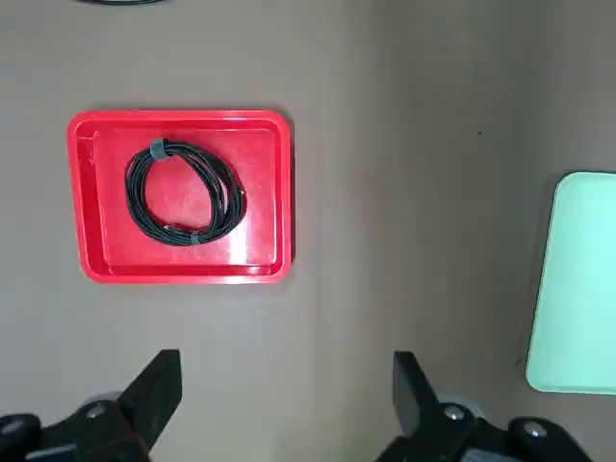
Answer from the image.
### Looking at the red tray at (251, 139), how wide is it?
331 millimeters

